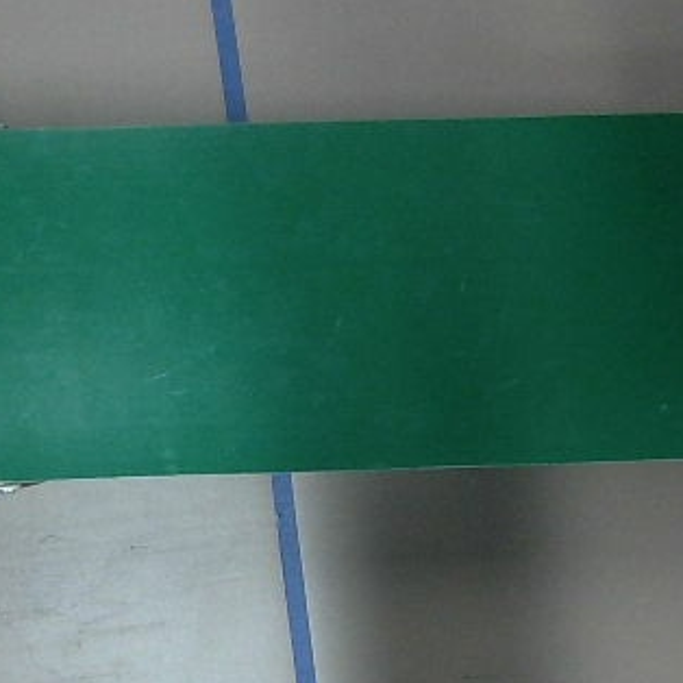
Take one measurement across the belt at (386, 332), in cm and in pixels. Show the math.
Actual size ≈ 15.0 cm
Opposite edges: (380, 122), (390, 468)
Apparent size = √((390 - 380)² + (468 - 122)²) = 346 px
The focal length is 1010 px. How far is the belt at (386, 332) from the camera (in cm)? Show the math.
Depth = focal length × actual size / apparent size = 1010 × 15.0 / 346 = 43.8 cm
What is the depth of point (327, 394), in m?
0.44
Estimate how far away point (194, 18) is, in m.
0.49
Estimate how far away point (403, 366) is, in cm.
44.0
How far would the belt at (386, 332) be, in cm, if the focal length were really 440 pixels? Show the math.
Depth = focal length × actual size / apparent size = 440 × 15.0 / 346 = 19.1 cm
